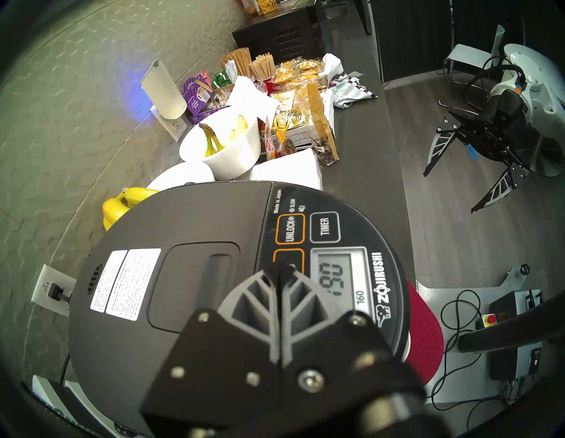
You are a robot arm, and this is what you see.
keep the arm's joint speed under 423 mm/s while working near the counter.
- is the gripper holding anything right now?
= doesn't look like it, the fingers are closed together
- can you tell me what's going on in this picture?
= a wrist camera looks down past a gripper at the dark lid of a zojirushi appliance on a counter, with bananas, a white bowl and snack packets behind it and another robot arm off to the right.
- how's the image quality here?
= fairly clear, with wide-angle distortion and dark corners
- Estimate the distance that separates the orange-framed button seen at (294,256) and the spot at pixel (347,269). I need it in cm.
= 3.0
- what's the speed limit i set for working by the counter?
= the limit is 423 mm/s.
